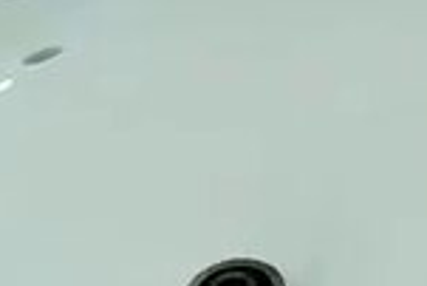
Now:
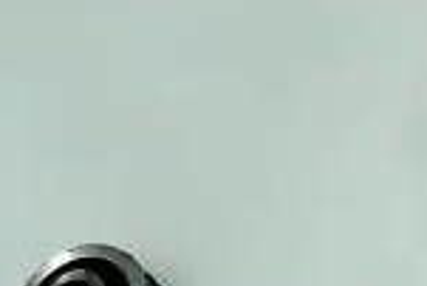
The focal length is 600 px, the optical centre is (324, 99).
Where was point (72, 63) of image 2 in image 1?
[251, 134]
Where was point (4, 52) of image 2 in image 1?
[195, 113]
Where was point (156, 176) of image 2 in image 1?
[304, 226]
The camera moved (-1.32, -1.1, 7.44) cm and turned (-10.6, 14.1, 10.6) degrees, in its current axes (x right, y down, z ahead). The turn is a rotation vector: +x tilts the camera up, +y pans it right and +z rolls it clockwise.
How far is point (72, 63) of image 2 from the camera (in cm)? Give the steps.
Same point in image 1: (251, 134)
Lens distortion: too large to triangulate
Depth by eye: about 26.4 cm
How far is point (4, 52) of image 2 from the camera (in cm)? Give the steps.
Same point in image 1: (195, 113)
Lens distortion: too large to triangulate
Depth by eye: about 28.4 cm
